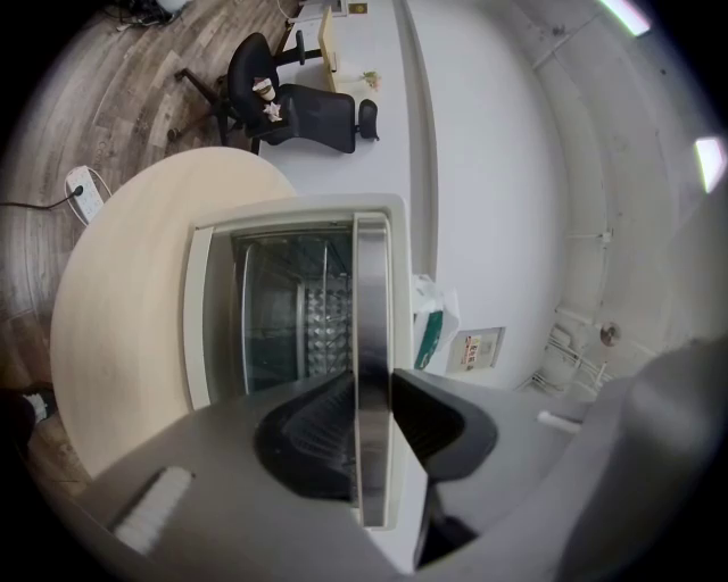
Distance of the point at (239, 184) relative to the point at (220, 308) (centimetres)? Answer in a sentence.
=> The distance from the point at (220, 308) to the point at (239, 184) is 21.9 centimeters.
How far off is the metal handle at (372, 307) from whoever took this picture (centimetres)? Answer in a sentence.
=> The distance between the camera and the metal handle at (372, 307) comes out to 10.1 centimeters.
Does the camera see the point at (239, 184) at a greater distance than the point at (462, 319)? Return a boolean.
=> False
